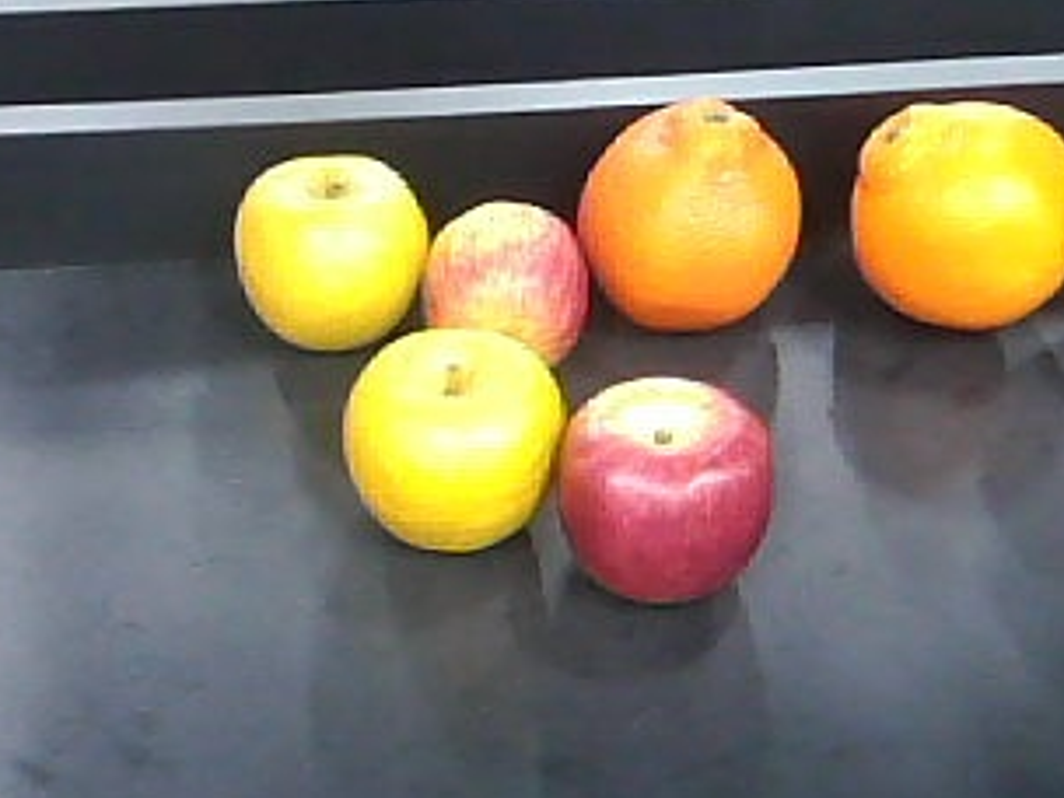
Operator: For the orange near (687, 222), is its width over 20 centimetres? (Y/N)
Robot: N
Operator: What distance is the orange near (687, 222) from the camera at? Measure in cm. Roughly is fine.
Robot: 70 centimetres
